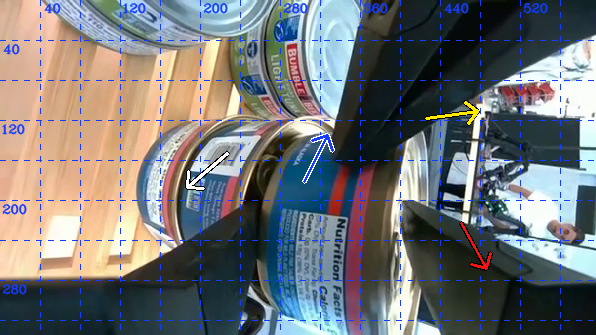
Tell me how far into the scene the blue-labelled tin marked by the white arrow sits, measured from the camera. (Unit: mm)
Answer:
Around 130 millimetres.
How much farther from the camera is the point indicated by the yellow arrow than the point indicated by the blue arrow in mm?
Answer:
Around 2716 millimetres.
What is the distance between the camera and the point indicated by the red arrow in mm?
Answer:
Around 63 millimetres.
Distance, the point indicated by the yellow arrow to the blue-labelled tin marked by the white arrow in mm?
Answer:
Around 3276 millimetres.
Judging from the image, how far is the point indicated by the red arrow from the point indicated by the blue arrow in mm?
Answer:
Around 69 millimetres.
